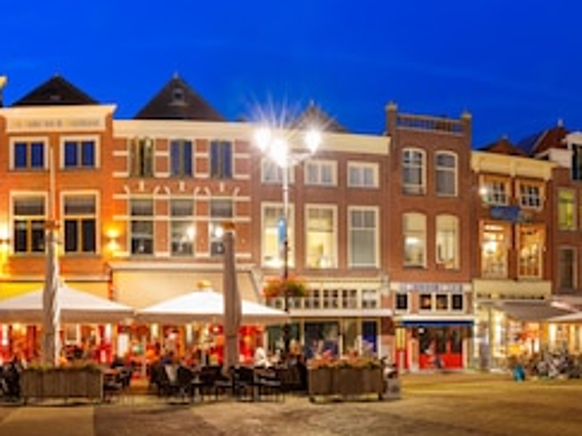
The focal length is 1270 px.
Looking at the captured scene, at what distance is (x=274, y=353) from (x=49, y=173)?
9806 mm

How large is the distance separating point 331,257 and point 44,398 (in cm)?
2138

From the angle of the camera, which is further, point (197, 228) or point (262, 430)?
point (197, 228)

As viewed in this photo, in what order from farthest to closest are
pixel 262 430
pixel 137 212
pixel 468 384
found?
pixel 137 212 → pixel 468 384 → pixel 262 430

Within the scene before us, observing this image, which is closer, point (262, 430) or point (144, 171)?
point (262, 430)

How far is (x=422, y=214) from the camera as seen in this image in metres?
49.1

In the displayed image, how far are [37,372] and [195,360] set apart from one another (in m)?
7.68

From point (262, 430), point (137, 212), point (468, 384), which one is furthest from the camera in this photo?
point (137, 212)

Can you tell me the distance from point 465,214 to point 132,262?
13977 mm

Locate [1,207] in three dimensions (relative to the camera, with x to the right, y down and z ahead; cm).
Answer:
(-988, -36, 4269)

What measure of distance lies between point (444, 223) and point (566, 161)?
7.65 m

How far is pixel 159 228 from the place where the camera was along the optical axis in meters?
43.7

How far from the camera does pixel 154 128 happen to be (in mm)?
43629

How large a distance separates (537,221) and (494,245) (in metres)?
2.42

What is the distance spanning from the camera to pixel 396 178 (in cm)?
4849

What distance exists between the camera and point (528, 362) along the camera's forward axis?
4307 centimetres

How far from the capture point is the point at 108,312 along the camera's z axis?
106ft

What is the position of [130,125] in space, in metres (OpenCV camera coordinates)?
(-5.50, -3.17, 43.40)

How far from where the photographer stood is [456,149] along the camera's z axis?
5014cm

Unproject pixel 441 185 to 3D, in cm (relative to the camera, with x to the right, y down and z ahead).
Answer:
(573, -125, 4983)

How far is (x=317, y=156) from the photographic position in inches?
1842

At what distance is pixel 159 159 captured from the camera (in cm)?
4379
